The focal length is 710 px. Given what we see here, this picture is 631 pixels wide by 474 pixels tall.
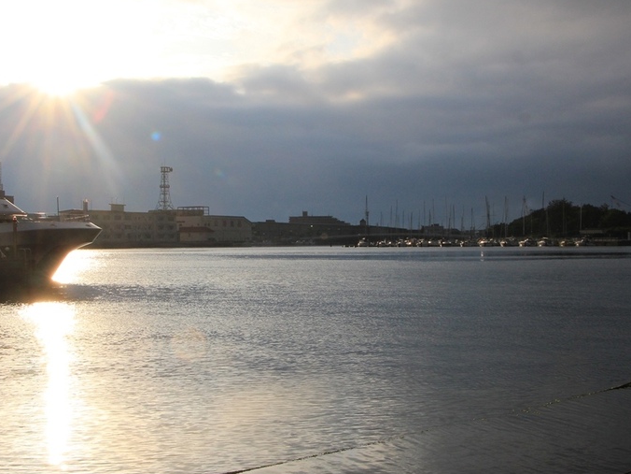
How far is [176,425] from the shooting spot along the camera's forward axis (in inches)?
573

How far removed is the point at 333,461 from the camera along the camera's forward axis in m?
12.1

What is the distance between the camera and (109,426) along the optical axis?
1461cm

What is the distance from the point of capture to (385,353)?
24.6 m

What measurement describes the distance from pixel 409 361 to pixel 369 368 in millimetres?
1975

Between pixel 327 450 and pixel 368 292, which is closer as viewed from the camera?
pixel 327 450

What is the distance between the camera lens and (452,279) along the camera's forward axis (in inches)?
2805

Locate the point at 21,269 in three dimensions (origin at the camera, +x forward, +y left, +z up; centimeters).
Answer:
(5838, 2351, -265)

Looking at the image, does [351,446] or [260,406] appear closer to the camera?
[351,446]

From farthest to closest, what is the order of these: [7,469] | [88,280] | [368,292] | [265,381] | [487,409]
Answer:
[88,280] → [368,292] → [265,381] → [487,409] → [7,469]

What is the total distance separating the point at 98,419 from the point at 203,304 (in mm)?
31839

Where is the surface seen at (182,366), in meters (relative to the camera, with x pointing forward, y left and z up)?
(22.42, 4.14, -4.04)

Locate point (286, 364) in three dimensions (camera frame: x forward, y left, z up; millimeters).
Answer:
(22462, 916, -4014)

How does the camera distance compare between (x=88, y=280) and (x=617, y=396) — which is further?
(x=88, y=280)

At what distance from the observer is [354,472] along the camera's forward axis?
37.6 feet

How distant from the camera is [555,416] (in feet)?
49.7

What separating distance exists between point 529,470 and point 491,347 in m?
14.7

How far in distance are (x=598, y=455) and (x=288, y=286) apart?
174 ft

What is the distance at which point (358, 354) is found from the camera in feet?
80.0

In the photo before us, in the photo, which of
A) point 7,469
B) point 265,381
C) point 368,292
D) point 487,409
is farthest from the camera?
point 368,292

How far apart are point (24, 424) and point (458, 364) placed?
12.8m

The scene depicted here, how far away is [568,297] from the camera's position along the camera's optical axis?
47.7m

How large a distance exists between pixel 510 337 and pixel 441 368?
27.3 feet
